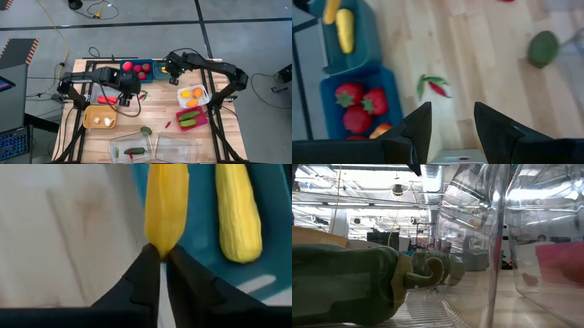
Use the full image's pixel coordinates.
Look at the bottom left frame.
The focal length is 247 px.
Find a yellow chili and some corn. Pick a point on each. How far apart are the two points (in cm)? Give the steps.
Yellow chili: pixel (167, 172), depth ≈ 9.6 cm
Corn: pixel (237, 213), depth ≈ 24.7 cm
Offset in the image plane ≈ 8.9 cm
Depth offset = 24.7 - 9.6 = 15.1 cm
Distance = √(offset in the image plane² + depth offset²) = √(8.9² + 15.1²) = 17.5 cm
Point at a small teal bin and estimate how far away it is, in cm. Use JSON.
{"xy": [257, 191], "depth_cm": 26.5}
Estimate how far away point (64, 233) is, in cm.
25.4
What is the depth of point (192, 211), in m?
0.271
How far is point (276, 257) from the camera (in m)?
0.248
